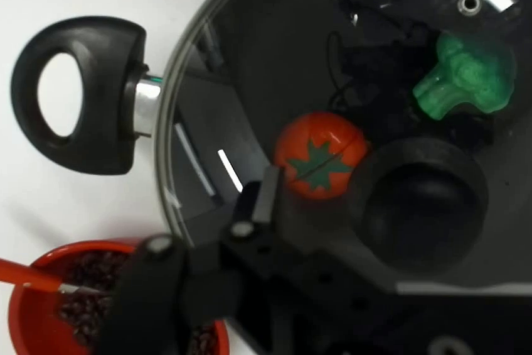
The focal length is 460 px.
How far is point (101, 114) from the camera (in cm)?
23.4
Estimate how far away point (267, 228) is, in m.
0.117
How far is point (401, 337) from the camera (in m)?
0.075
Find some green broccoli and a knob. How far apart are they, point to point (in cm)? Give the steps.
Green broccoli: pixel (467, 78), depth ≈ 26.4 cm
Knob: pixel (420, 217), depth ≈ 17.2 cm
Difference in the image plane ≈ 7.7 cm
Depth difference = 26.4 − 17.2 = 9.2 cm
Total distance = √(difference in the image plane² + depth difference²) = √(7.7² + 9.2²) = 12.0 cm
